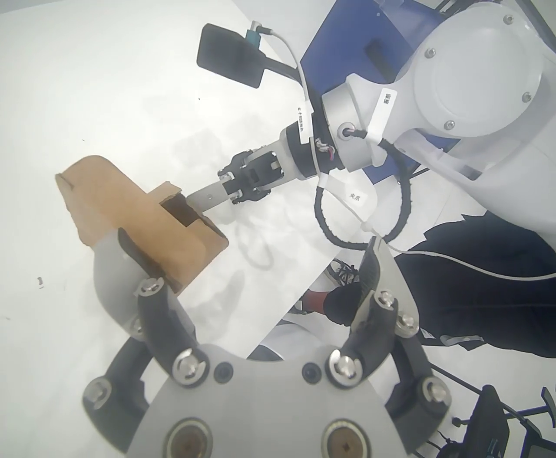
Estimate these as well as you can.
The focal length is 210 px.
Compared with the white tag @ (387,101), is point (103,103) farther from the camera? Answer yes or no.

Yes

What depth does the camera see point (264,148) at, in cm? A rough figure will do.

19

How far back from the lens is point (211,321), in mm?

248

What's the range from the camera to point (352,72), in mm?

466

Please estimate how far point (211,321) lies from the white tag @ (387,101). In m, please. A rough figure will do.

0.27

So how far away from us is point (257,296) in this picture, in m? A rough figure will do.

0.28

